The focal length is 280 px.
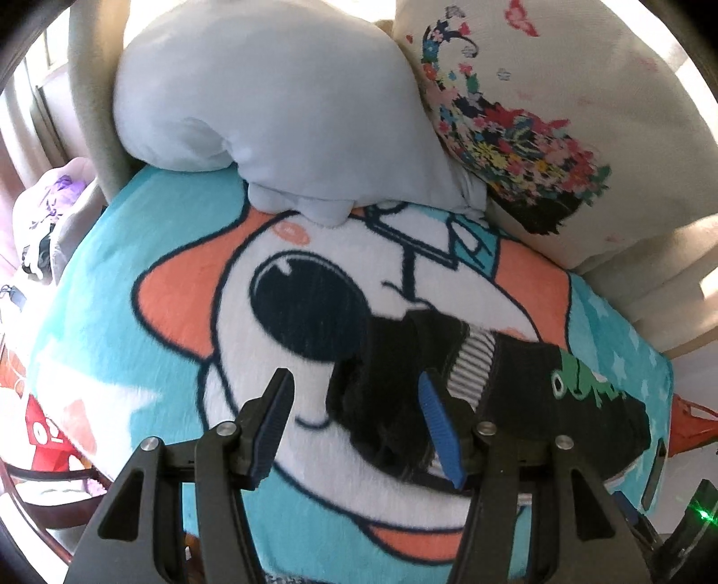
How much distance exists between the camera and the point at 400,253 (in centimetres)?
25.9

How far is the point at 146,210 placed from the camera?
0.715ft

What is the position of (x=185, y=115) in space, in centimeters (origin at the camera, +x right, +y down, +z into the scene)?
(-14.3, -15.6, 15.9)

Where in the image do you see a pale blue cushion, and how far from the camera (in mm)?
(278,103), 153 mm

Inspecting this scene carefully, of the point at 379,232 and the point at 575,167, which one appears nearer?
the point at 575,167

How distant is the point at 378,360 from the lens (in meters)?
0.165

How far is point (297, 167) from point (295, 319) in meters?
0.128

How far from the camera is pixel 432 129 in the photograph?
210mm

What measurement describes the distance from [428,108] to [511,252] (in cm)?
19.1

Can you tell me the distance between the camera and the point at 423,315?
0.188 meters

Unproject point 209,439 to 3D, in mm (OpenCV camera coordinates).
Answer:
(-43, 41, 66)

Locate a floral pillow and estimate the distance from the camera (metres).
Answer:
(539,113), 0.128 metres

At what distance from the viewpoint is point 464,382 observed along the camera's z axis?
197mm

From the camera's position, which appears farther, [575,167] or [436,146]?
[436,146]

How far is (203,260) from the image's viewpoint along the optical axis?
0.215 metres

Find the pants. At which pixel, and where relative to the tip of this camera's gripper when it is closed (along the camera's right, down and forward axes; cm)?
(517,394), offset (14.7, 5.0, 7.9)

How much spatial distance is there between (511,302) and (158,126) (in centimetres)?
40.1

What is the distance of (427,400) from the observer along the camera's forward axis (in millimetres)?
102

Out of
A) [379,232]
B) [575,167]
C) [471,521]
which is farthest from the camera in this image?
[379,232]

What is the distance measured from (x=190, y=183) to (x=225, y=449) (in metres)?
0.288
